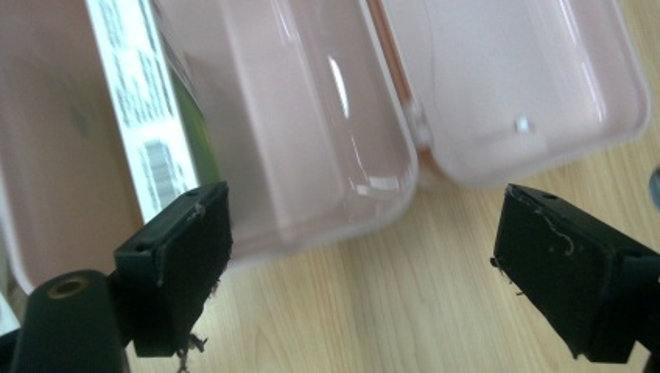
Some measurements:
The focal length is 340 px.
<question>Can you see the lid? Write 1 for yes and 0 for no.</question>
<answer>1</answer>
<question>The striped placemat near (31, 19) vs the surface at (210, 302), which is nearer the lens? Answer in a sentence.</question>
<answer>This photo doesn't show any striped placemat.</answer>
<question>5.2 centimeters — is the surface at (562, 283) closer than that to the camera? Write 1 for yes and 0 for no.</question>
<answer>0</answer>
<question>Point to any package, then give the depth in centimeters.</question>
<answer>(140, 140), 16 centimeters</answer>
